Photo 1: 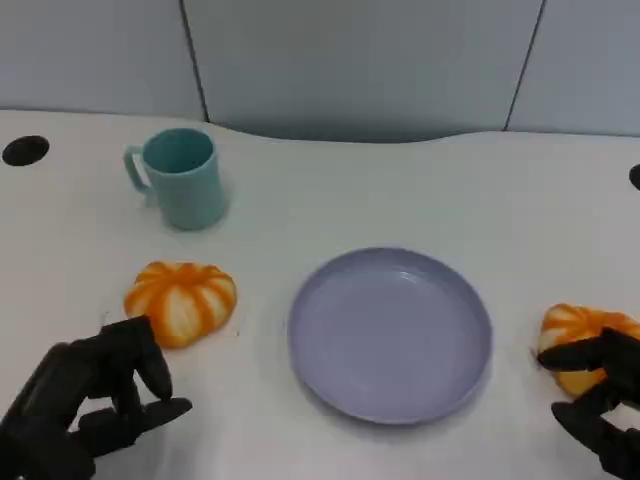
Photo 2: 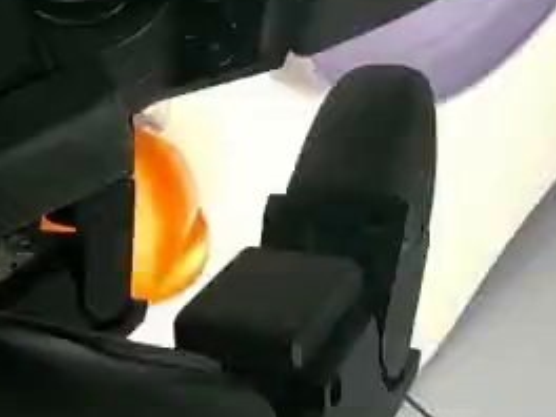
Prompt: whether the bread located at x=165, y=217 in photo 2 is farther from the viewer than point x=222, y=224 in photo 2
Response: No.

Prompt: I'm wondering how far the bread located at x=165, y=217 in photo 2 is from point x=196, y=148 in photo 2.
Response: 4.6 cm.

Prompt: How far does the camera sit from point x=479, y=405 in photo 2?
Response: 57.4 cm.

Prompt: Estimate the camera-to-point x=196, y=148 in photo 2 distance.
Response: 28.5 cm.

